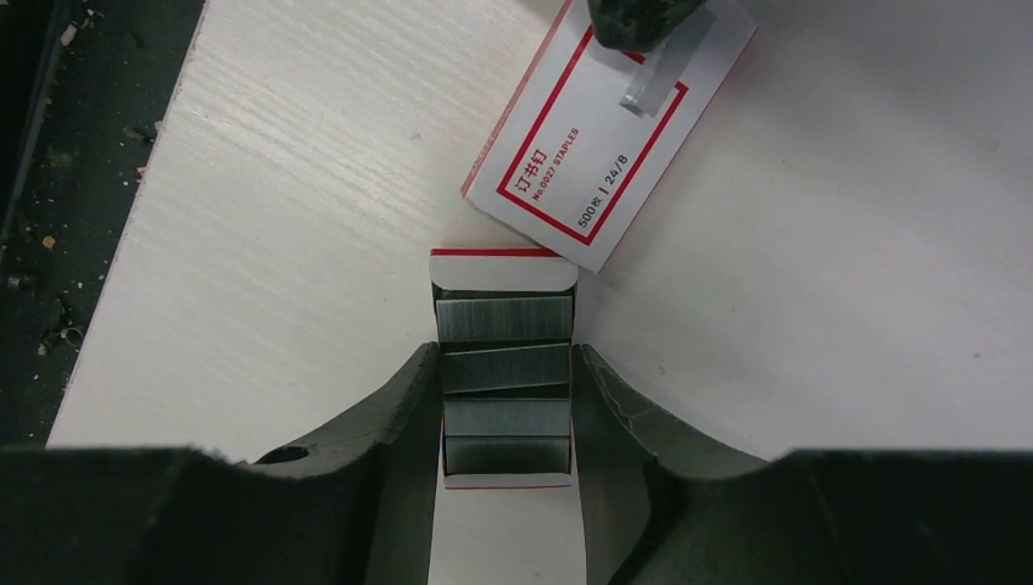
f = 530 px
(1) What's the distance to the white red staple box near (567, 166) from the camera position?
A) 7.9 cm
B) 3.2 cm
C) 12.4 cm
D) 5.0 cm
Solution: C
